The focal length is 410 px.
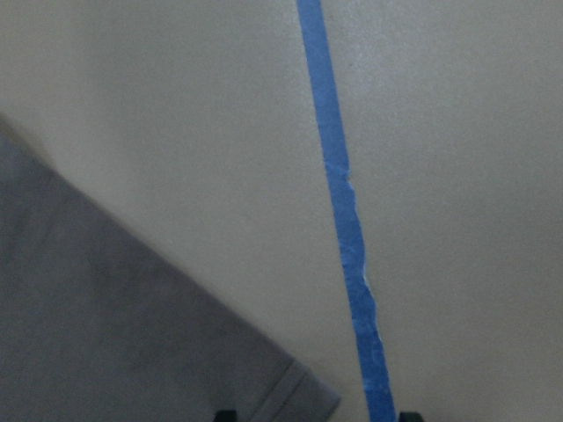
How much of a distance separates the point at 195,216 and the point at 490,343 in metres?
0.127

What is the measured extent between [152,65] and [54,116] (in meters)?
0.053

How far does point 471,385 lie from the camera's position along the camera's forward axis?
0.501 feet

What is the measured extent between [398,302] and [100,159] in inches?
5.65

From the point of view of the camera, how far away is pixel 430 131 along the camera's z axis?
16.4cm

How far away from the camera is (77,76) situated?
0.191m

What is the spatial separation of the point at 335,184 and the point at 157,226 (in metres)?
0.079

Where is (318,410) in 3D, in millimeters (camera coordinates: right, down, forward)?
(14, 79, 159)

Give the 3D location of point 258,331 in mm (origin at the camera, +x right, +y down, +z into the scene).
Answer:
(-10, 50, 167)

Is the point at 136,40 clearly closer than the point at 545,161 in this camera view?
No

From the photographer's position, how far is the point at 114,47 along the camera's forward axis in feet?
0.622

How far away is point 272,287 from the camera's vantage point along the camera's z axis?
16.8cm

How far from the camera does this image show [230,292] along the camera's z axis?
6.70 inches

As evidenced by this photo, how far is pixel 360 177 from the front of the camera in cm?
16.7

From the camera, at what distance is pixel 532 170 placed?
0.516 feet

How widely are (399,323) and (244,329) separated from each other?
6.2cm

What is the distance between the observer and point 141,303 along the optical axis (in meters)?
0.175

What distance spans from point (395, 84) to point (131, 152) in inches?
4.67

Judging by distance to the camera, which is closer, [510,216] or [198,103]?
[510,216]

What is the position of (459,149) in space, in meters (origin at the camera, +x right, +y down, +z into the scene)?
(0.070, -0.024, 0.162)

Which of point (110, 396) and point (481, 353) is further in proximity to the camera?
point (110, 396)
